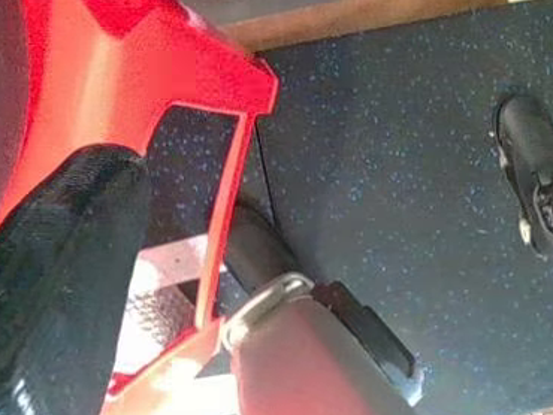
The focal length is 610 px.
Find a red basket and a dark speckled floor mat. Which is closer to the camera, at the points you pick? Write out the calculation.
Red basket: pixel (114, 63), depth ≈ 25.5 cm
Dark speckled floor mat: pixel (441, 197), depth ≈ 69.3 cm
Depths: 25.5 < 69.3
Answer: red basket
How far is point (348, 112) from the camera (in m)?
0.682
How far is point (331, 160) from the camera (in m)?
0.684
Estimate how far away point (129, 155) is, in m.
0.092
